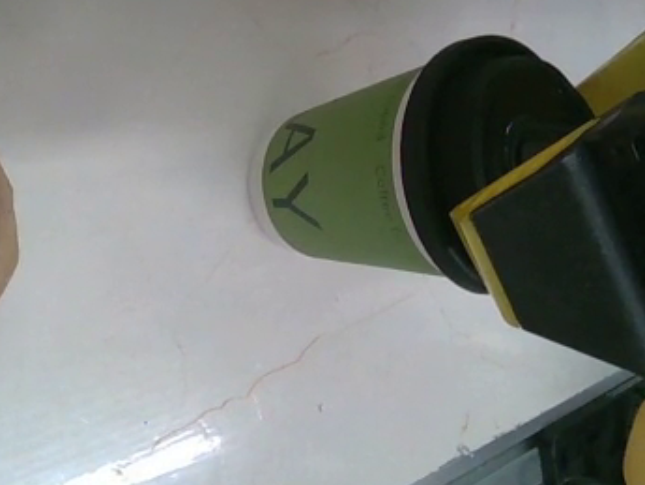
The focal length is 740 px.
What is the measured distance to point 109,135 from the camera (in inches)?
10.89

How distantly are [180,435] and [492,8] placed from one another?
12.29 inches

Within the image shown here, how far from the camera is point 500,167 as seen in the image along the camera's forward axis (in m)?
0.23

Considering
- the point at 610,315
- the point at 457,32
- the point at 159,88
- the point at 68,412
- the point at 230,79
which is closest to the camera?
the point at 610,315

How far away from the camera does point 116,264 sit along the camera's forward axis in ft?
0.92

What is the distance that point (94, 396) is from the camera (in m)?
0.27

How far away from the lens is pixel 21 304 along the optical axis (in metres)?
0.25

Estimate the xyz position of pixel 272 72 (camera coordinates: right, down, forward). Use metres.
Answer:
(-0.023, -0.078, 0.332)

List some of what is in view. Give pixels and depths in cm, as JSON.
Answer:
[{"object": "black lid", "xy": [455, 152], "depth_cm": 23.1}]

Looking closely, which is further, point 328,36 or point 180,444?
point 328,36

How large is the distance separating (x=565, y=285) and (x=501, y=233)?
19 mm

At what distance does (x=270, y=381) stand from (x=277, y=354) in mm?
12

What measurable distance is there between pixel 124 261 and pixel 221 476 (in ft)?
0.33

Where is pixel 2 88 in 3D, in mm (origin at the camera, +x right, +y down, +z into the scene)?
(-114, -54, 249)

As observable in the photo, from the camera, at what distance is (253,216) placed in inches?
12.74

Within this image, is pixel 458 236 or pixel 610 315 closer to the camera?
pixel 610 315

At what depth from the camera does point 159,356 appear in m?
0.29

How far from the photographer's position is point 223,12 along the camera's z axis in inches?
12.37
